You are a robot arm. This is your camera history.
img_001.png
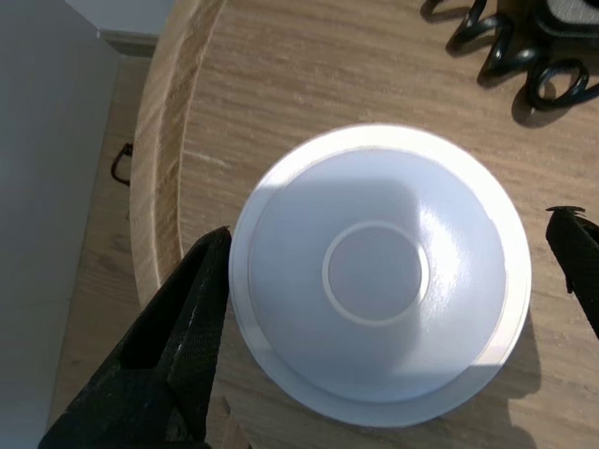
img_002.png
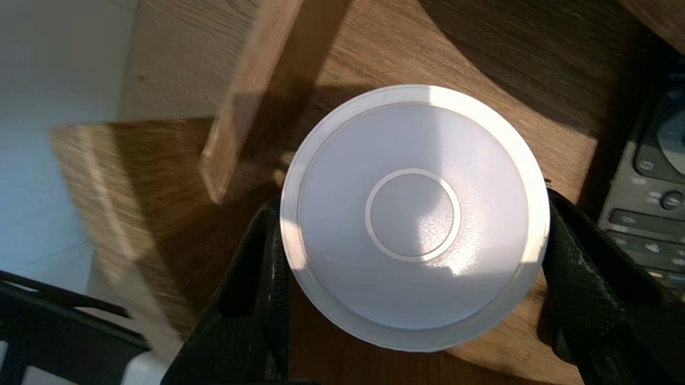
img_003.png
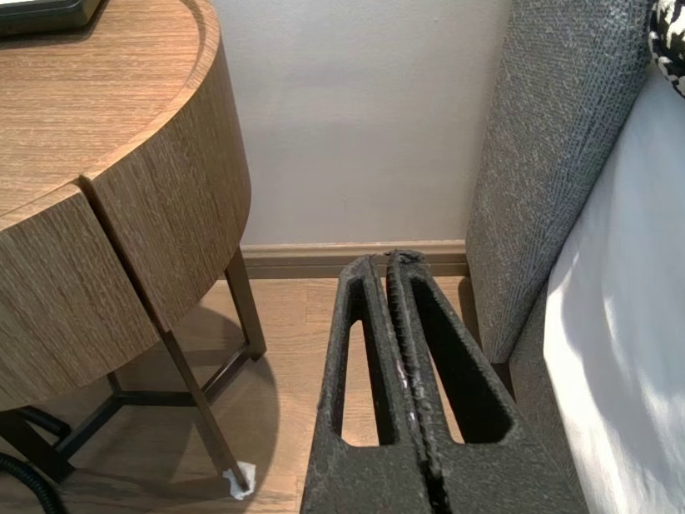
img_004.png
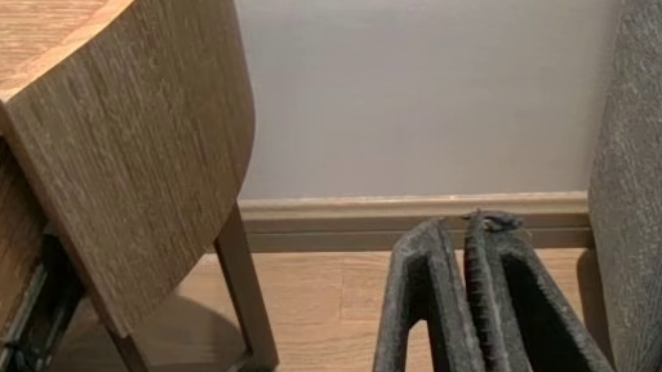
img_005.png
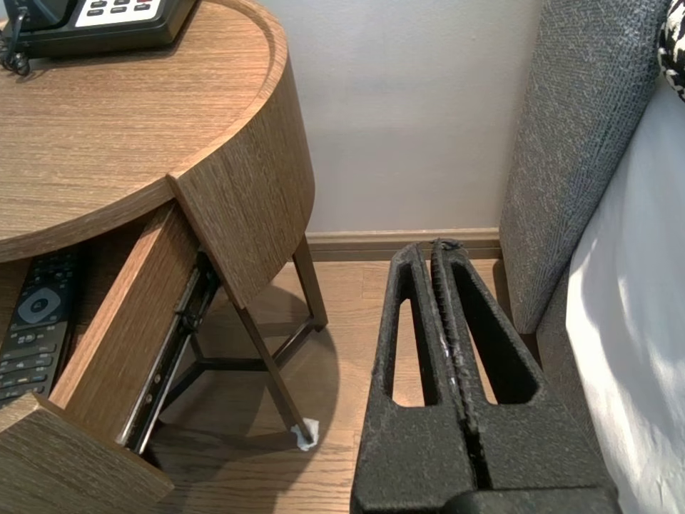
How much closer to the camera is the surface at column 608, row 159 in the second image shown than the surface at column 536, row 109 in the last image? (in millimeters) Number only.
325
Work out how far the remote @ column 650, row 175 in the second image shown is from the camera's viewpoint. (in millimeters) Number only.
152
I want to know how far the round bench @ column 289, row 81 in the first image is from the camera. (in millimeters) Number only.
177
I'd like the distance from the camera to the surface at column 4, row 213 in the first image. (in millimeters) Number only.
624
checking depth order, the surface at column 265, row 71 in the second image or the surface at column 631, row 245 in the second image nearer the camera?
surface at column 265, row 71 in the second image
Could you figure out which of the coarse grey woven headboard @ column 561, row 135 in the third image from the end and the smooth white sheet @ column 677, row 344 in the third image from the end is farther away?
coarse grey woven headboard
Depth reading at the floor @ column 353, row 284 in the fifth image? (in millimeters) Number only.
1037
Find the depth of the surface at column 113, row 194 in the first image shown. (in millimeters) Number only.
791
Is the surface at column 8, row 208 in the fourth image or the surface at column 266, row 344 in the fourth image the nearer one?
surface at column 8, row 208 in the fourth image
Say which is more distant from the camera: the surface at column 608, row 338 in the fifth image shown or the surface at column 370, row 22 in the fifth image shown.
surface at column 370, row 22 in the fifth image shown
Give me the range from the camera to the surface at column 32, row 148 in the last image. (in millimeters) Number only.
321
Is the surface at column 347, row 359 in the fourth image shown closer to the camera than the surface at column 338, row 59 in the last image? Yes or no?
No.
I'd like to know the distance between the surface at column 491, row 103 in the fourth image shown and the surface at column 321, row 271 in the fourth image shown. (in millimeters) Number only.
371
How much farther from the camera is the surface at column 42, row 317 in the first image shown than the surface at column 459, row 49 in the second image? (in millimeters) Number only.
567
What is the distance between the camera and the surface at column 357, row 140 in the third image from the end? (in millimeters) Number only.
729
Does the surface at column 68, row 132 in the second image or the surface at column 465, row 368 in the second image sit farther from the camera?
surface at column 465, row 368 in the second image
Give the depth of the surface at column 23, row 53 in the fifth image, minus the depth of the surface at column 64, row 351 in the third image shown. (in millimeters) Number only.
52
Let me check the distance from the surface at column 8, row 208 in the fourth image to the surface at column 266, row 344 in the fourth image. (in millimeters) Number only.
623
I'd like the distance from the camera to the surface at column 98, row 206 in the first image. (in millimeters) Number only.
795
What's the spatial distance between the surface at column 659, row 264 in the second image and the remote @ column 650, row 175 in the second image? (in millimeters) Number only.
44
